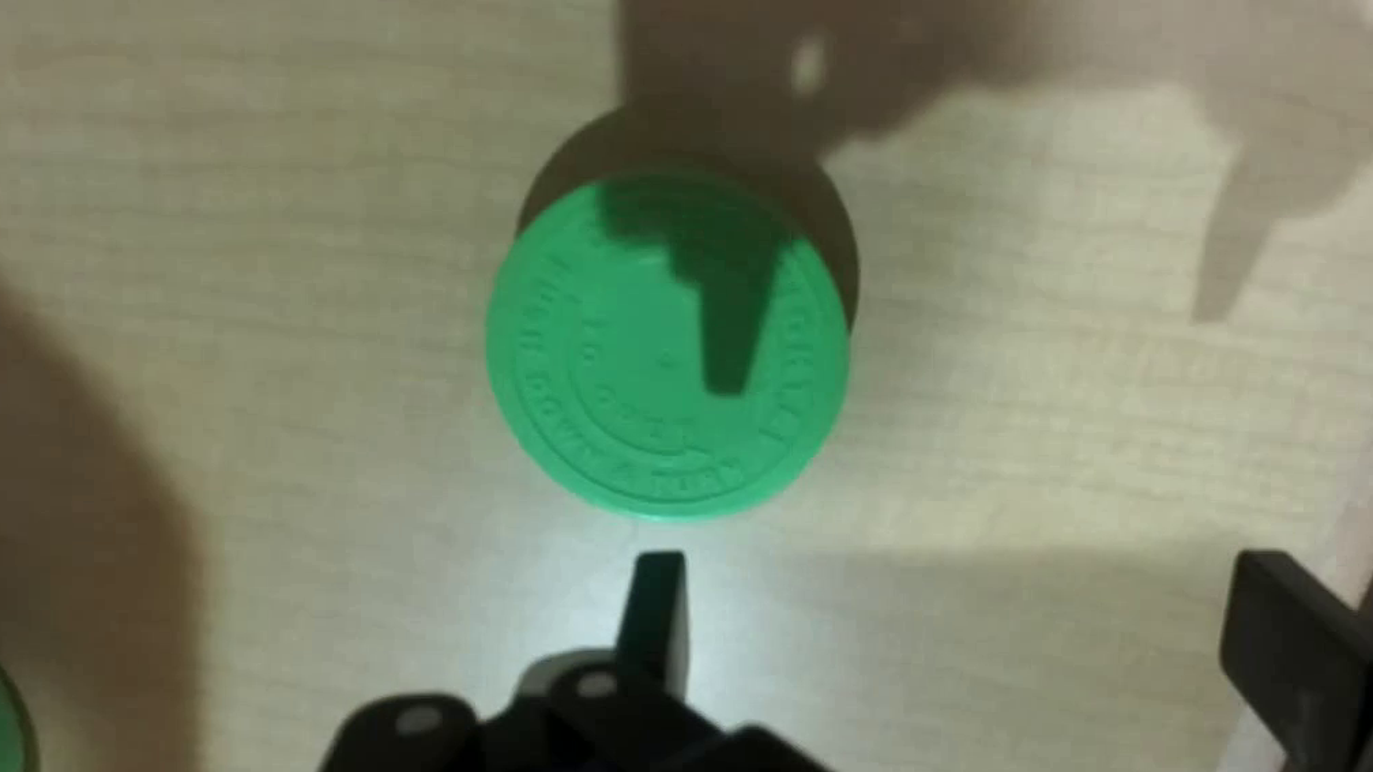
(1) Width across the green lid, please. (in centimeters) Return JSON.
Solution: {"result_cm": 7.0}
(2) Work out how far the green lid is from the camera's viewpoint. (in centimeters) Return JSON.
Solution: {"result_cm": 19.4}
